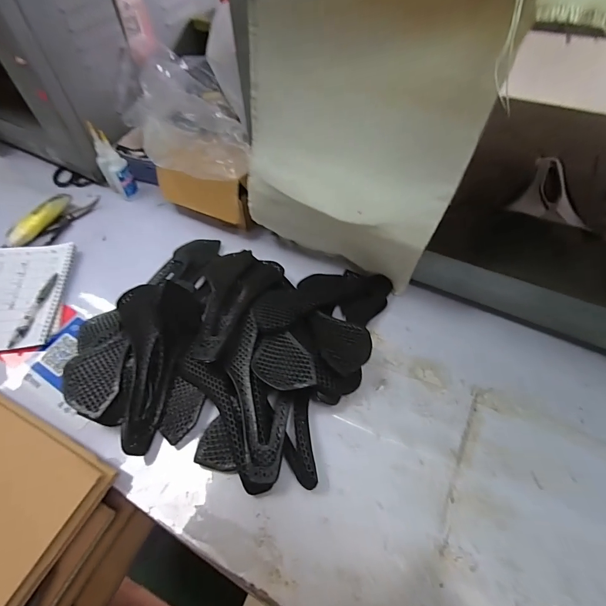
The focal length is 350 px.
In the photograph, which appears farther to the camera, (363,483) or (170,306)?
(170,306)

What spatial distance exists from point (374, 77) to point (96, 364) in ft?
1.535

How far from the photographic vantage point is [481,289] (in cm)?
50.8

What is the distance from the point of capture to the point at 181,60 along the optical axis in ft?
2.296

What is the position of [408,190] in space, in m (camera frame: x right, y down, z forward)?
(0.120, -0.128, 0.405)

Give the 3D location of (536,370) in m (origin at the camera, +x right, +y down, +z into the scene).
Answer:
(0.309, 0.090, 0.468)

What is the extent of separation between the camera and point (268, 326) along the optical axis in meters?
0.461

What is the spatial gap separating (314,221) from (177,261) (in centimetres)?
24.7

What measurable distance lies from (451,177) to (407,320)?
225 mm

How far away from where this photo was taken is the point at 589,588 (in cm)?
35.0

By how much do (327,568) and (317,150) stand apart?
481 mm

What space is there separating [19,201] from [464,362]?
976 millimetres

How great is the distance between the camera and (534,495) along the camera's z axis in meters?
0.399

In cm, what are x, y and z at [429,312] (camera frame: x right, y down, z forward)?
(19.3, 1.6, 53.7)

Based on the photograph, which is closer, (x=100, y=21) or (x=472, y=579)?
(x=472, y=579)

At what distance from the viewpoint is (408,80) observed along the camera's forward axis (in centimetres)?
35.1

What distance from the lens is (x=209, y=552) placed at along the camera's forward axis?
1.207 ft

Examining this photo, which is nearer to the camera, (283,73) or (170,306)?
(283,73)

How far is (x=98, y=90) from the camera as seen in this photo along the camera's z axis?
2.153 feet

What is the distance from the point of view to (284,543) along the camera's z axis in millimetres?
374

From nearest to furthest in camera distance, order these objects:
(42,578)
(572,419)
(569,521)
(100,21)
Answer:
(42,578)
(569,521)
(572,419)
(100,21)

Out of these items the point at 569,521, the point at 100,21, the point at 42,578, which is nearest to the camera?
the point at 42,578

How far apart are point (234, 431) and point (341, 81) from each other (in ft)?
1.380
